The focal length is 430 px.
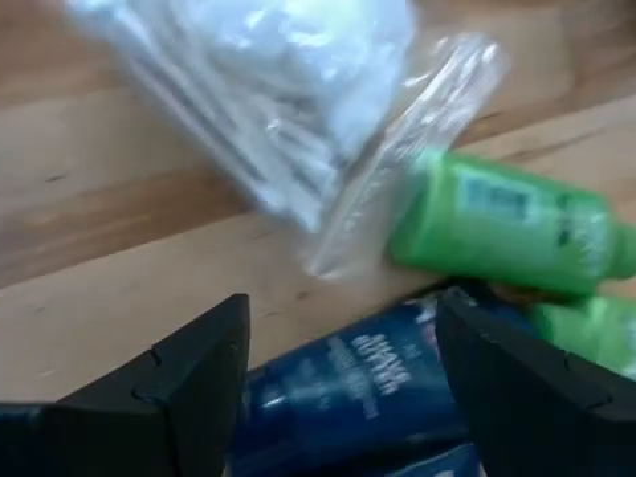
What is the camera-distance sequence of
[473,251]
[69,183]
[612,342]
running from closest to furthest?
[69,183] → [473,251] → [612,342]

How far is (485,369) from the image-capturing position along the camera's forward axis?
0.259 ft

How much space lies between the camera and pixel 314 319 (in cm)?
13.8

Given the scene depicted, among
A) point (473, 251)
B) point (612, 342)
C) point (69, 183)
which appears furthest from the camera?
point (612, 342)

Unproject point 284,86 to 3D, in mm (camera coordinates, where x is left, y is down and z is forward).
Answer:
(9, -41, 117)

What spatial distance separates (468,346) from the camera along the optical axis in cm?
8.4

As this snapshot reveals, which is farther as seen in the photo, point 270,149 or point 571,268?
point 571,268

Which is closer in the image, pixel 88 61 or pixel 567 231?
pixel 88 61

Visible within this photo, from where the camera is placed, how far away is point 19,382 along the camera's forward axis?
0.11m

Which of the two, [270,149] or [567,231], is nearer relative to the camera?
[270,149]

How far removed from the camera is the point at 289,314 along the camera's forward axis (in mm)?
135

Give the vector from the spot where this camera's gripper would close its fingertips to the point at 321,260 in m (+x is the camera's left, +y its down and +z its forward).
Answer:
(0.005, -0.013, 0.029)

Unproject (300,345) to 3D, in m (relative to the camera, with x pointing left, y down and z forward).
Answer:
(0.006, 0.034, 0.137)

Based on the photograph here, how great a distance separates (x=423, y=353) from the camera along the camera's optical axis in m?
0.13

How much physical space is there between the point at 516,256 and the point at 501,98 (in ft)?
0.22

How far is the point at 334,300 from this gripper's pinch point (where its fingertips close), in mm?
31

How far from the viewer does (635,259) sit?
0.524 feet

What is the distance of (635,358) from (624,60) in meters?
0.13

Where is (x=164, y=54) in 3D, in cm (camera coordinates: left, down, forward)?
(3.9, -4.7, 10.8)

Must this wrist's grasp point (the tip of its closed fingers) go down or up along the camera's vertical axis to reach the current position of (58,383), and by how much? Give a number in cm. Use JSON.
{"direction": "down", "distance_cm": 1.9}

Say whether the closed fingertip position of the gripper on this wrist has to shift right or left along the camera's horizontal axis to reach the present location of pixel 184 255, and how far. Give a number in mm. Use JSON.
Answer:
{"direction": "left", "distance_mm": 45}

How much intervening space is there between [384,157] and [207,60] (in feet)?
0.21

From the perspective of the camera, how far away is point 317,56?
115 millimetres

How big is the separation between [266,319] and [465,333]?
6.6 centimetres

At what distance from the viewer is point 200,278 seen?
12.5 centimetres

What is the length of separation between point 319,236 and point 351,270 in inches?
0.64

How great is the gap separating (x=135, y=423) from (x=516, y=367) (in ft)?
0.19
